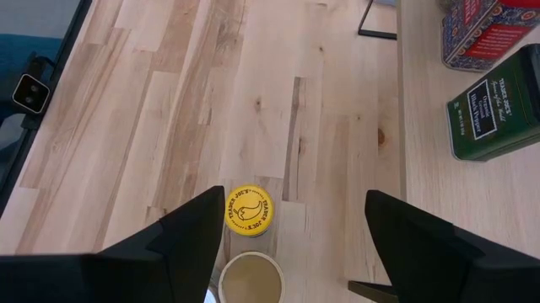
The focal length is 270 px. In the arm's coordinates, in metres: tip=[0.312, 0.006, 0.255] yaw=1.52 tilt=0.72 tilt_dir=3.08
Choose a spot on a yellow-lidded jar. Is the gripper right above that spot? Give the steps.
Yellow-lidded jar: pixel (249, 211)
Where the gripper would land: (278, 238)
Offset right in the image ≈ -0.031 m
Offset up in the image ≈ 0.018 m
Image right, in the arm's axes = (cos(yaw), sin(yaw)) = (cos(1.52), sin(1.52)) = (0.051, 0.999)
Image up, in the arm's axes = (-sin(yaw), cos(yaw)) = (-0.999, 0.051)
Move = offset right * image right + offset up * image up = -0.031 * (0.051, 0.999) + 0.018 * (-0.999, 0.051) = (-0.020, -0.030) m
New position = tip + move = (0.312, 0.006) + (-0.020, -0.030) = (0.292, -0.024) m
Length of the move = sqrt((-0.020)^2 + (-0.030)^2) = 0.036 m
Lined up (within 0.02 m)? 0.036 >= 0.02, so no
